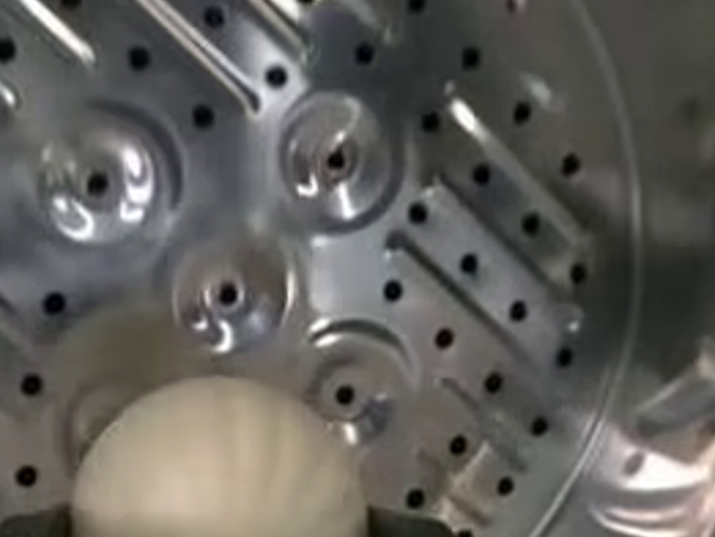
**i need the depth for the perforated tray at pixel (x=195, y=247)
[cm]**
25.5 centimetres

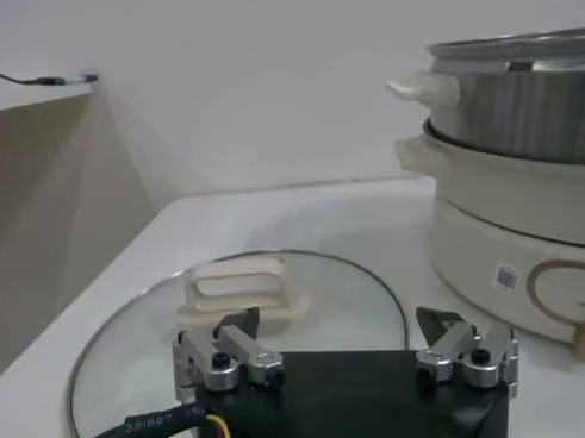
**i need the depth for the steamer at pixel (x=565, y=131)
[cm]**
22.5 centimetres

